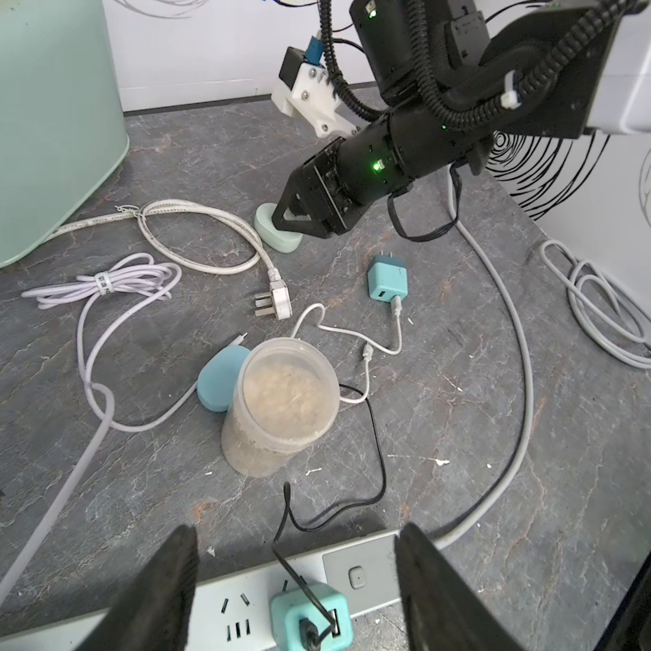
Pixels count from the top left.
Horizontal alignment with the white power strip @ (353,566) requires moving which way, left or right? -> right
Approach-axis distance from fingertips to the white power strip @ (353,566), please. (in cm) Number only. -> 10.6
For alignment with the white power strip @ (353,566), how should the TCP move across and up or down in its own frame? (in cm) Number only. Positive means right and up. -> (4.4, -18.4)
